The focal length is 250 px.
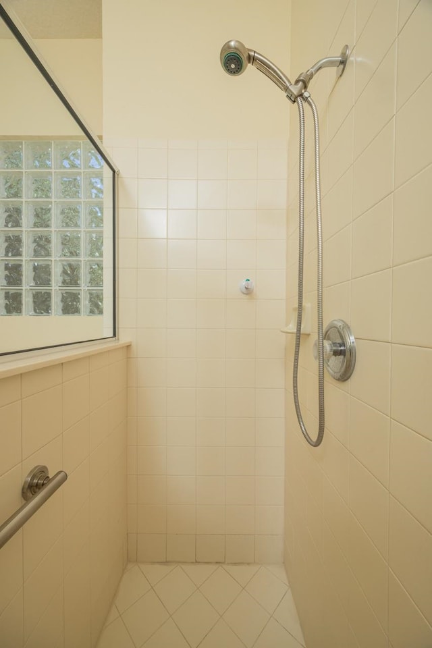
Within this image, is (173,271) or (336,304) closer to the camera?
(336,304)

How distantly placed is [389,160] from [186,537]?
1581mm

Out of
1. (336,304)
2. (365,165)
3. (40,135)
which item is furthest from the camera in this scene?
(40,135)

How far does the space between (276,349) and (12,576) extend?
106 cm

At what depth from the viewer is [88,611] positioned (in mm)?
817

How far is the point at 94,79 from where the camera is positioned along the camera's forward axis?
1.43 m

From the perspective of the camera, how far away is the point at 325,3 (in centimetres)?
76

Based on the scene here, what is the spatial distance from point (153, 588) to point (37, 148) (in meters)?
1.83

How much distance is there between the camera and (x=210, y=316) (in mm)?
1191

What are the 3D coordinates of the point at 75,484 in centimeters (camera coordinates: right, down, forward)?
(-42, 48, 75)

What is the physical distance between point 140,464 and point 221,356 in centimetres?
65

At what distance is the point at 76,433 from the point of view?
0.74 meters

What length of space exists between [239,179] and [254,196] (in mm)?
103

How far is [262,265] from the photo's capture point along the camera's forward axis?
1192 mm

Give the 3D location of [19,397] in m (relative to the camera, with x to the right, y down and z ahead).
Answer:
(-0.41, 0.15, 0.52)

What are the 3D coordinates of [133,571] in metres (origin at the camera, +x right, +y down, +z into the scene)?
(-0.38, 1.14, 1.14)

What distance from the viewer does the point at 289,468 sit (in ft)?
3.66

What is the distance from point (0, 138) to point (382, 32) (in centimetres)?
103

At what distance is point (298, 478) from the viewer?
100 centimetres

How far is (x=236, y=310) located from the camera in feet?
3.92

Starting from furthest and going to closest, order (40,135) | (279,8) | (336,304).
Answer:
(279,8), (40,135), (336,304)

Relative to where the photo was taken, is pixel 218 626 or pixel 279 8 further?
pixel 279 8
